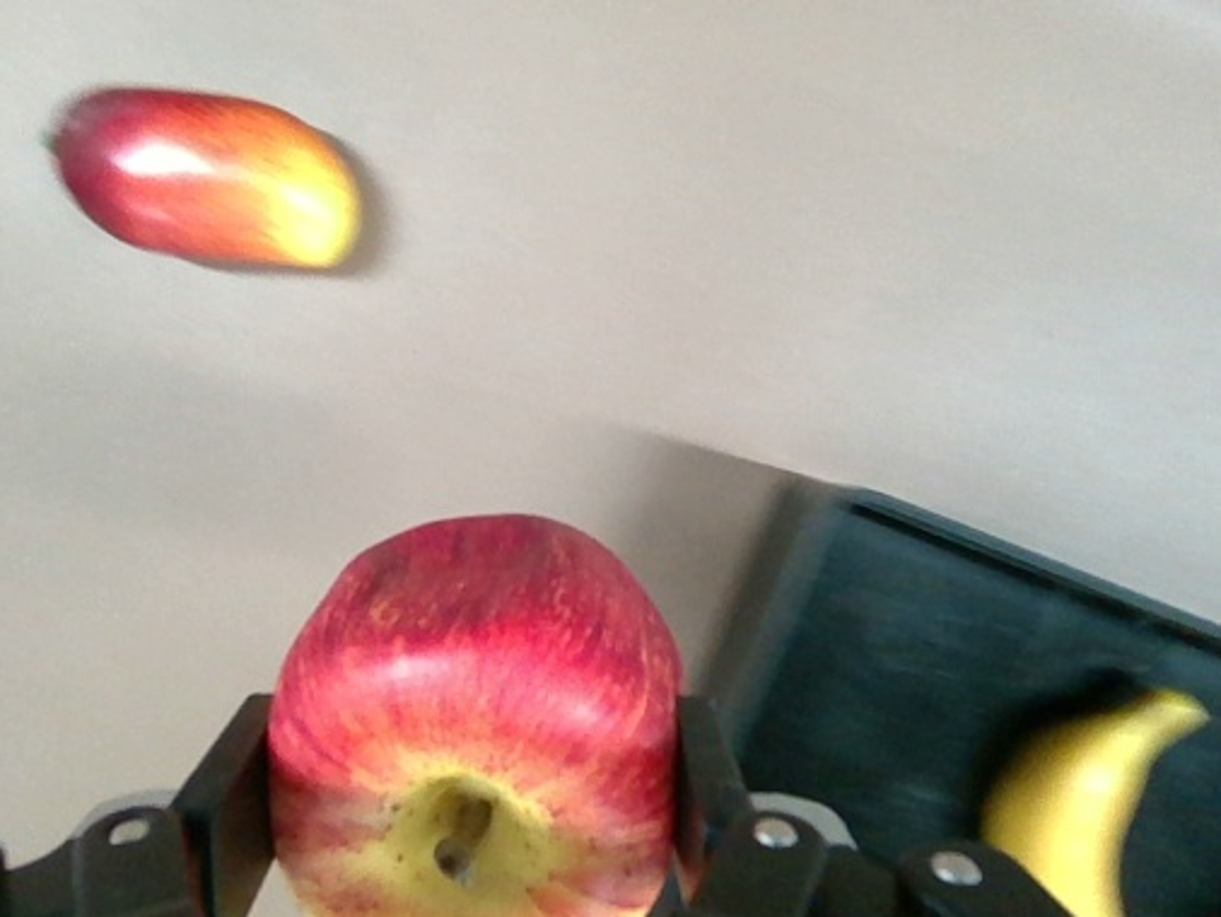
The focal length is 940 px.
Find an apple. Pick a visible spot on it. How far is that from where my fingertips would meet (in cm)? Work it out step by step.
Where the fingertips would meet: pixel (477, 769), depth ~ 16.4 cm
Apple: pixel (474, 739), depth ~ 12.8 cm
Forward = object depth - fingertip depth = 12.8 - 16.4 = -3.6 cm
Right of the fingertips ~ 0.2 cm
Down from the fingertips ~ -1.8 cm
Total distance = sqrt(forward**2 + right**2 + down**2) = sqrt((-3.6)**2 + 0.2**2 + (-1.8)**2) = 4.0 cm
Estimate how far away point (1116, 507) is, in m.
0.385
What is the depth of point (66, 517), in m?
0.417
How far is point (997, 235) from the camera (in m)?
0.378
